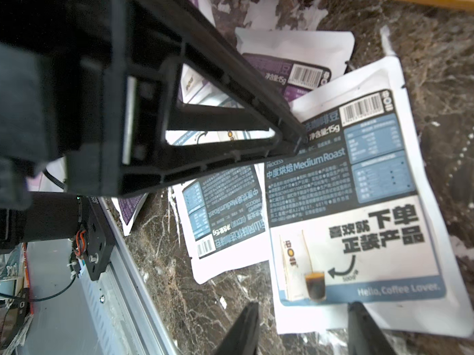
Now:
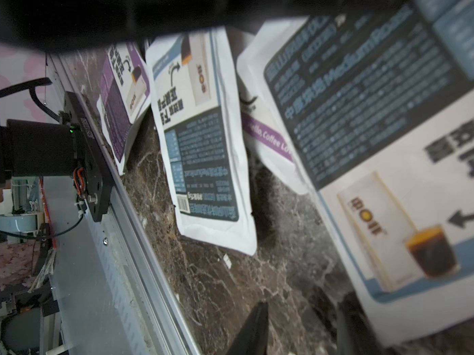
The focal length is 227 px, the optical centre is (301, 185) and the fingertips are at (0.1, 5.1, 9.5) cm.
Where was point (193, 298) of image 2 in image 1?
[192, 341]
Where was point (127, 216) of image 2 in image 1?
[128, 273]
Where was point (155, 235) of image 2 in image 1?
[156, 287]
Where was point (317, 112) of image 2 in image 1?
[284, 182]
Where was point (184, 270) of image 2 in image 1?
[183, 316]
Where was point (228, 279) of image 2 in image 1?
[224, 318]
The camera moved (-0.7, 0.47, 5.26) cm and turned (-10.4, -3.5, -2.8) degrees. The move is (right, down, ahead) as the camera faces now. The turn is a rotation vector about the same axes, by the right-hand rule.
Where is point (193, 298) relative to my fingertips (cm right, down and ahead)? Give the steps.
Match in image 1: (192, 341)
Lens distortion: small
Corrected for the turn = (192, 341) rotated by (10.4, 3.5, 2.8) degrees = (212, 279)
Parallax in x = 212 - 193 = 19 px
Pixels from centre = 212 - 301 = -89 px
Depth = (focal length * move right - pixels from centre * move ahead) / parallax = (227 * (-0.7) - (-89) * 5.26) / 19 = (-158.9 - (-468.14)) / 19 = 309.24 / 19 = 16.3 cm
Right of the camera ~ -7.7 cm
Down from the camera ~ 7.6 cm
From the fingertips = (right, down, depth) - fingertips = (-7.7, 7.6, 16.3) - (0.1, 5.1, 9.5) = (-7.8, 2.5, 6.8) cm
Would the fingertips close on that exact spot? no
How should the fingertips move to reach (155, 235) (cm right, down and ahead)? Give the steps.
Match in image 1: (156, 287)
Lens distortion: small
Corrected for the turn = (156, 287) rotated by (10.4, 3.5, 2.8) degrees = (179, 232)
Parallax in x = 179 - 155 = 24 px
Pixels from centre = 179 - 301 = -122 px
Depth = (focal length * move right - pixels from centre * move ahead) / parallax = (227 * (-0.7) - (-122) * 5.26) / 24 = (-158.9 - (-641.72)) / 24 = 482.82 / 24 = 20.1 cm
Right of the camera ~ -12.9 cm
Down from the camera ~ 4.1 cm
From the fingertips = (right, down, depth) - fingertips = (-12.9, 4.1, 20.1) - (0.1, 5.1, 9.5) = (-13.0, -1.0, 10.6) cm
Would the fingertips close on that exact spot? no
